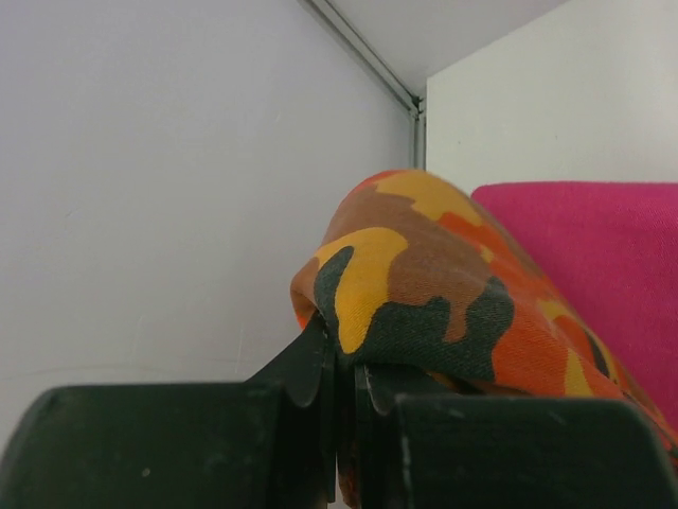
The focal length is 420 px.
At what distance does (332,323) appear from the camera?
0.10 m

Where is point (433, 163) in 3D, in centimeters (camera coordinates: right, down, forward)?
(14.6, -14.9, 67.7)

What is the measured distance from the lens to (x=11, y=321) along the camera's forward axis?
0.945 ft

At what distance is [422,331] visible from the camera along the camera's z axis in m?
0.10

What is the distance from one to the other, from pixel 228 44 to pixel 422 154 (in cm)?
37.1

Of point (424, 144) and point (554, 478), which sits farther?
point (424, 144)

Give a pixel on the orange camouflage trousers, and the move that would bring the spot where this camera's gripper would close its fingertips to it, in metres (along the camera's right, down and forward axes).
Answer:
[425,286], offset (0.020, -0.011, -0.041)

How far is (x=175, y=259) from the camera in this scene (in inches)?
15.35

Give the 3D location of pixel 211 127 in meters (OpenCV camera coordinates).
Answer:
(-0.147, -0.140, 0.454)

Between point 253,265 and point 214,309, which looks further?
point 253,265

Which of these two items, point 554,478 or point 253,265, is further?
point 253,265

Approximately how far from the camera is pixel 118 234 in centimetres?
35.6

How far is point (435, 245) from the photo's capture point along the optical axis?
0.412ft

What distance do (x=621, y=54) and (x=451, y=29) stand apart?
26.1 centimetres

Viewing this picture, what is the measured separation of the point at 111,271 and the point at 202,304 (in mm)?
87

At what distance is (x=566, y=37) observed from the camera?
593mm

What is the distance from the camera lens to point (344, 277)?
0.363 feet

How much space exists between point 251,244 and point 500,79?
477 mm
